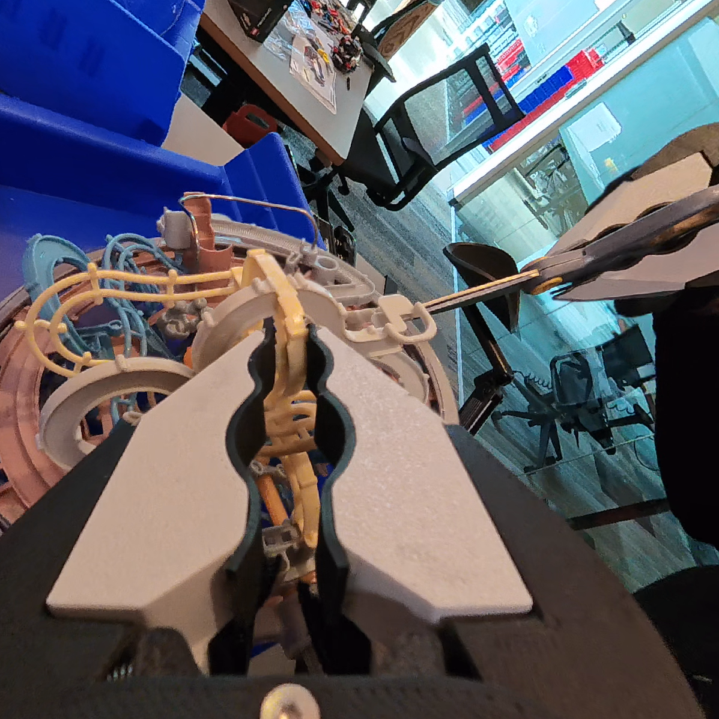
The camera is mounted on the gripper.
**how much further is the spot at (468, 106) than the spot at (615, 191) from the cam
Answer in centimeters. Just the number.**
198.3

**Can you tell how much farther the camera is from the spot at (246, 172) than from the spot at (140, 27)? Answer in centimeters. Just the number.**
6.5

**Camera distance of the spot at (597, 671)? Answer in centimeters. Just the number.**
5.9

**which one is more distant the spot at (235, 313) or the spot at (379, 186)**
spot at (379, 186)

